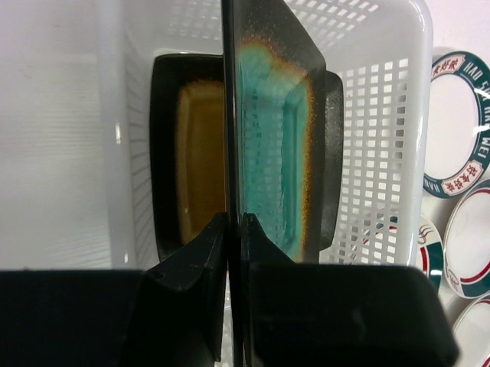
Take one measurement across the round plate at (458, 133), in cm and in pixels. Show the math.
Actual span ≈ 19.5 cm
Opposite edges: (454, 195), (465, 52)
Apparent span = √((465 - 454)² + (195 - 52)²) = 143 px
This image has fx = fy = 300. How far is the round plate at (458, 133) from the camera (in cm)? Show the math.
Distance from the camera = focal length · actual span / apparent span = 300 · 19.5 / 143 = 40.9 cm
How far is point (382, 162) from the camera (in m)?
0.29
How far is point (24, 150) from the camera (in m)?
0.23
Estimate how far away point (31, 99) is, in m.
0.23
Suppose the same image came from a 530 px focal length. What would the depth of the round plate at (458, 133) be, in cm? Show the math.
Distance from the camera = focal length · actual span / apparent span = 530 · 19.5 / 143 = 72.3 cm
